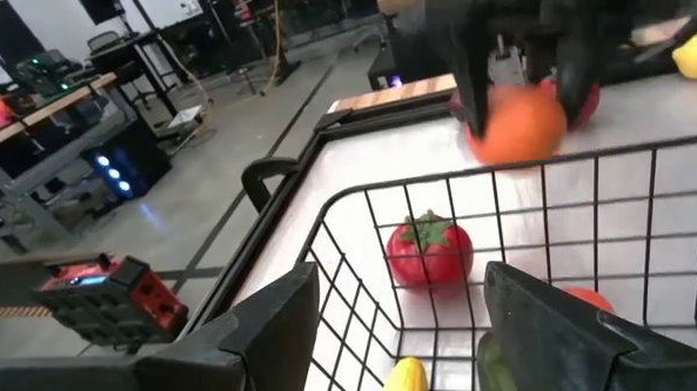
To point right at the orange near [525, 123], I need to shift 9.9 cm right and 2.5 cm up.
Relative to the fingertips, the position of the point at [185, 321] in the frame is lower.
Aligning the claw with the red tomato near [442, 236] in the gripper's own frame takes 4.7 cm right and 6.0 cm down.
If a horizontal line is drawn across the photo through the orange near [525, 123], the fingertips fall below it.
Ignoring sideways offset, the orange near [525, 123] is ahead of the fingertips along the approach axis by 17.1 cm.
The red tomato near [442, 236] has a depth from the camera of 29.3 cm.
